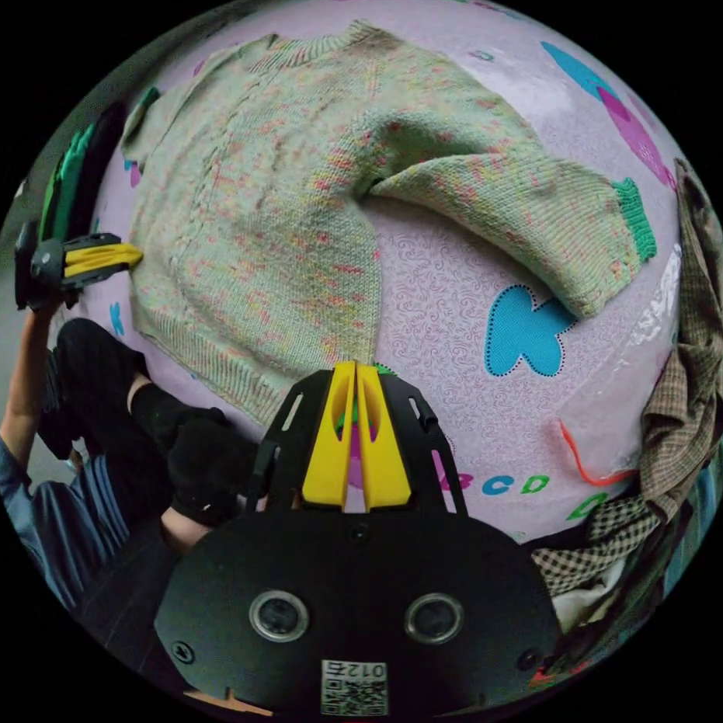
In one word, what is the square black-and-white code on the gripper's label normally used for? Scanning
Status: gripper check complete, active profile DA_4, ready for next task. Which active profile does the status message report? DA_4
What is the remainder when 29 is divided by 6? The remainder is 5.
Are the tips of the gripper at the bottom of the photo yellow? Yes, the gripper's tips are yellow.
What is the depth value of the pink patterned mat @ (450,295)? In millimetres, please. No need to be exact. Approx. 139 mm
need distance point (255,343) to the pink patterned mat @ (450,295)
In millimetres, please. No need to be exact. Approx. 158 mm
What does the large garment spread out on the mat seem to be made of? Knitted yarn
